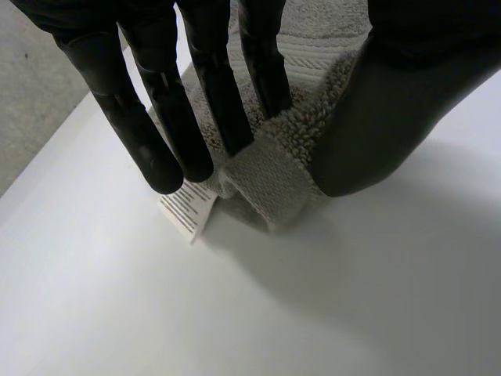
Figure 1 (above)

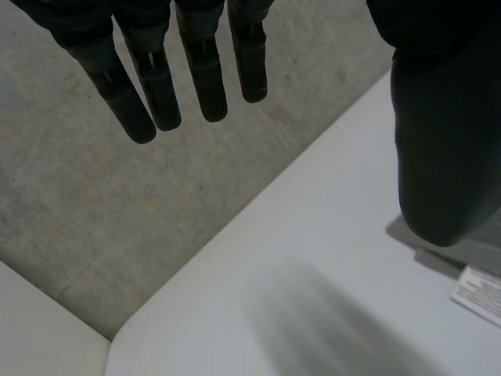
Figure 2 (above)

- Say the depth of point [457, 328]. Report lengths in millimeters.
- 223 millimetres
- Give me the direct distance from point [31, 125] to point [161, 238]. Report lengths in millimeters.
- 316 millimetres
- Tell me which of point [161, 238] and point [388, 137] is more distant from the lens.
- point [161, 238]
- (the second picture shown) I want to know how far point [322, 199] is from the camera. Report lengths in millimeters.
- 493 millimetres
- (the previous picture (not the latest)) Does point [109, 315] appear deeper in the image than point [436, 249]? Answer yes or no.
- yes
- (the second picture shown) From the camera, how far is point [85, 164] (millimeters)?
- 584 millimetres
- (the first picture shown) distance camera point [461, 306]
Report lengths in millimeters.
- 122 millimetres
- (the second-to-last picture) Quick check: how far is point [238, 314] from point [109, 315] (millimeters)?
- 94 millimetres
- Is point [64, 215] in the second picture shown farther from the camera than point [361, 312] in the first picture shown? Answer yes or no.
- yes
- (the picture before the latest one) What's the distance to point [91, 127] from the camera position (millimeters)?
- 411 millimetres
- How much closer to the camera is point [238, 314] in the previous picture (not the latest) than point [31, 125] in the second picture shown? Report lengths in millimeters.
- 389 millimetres
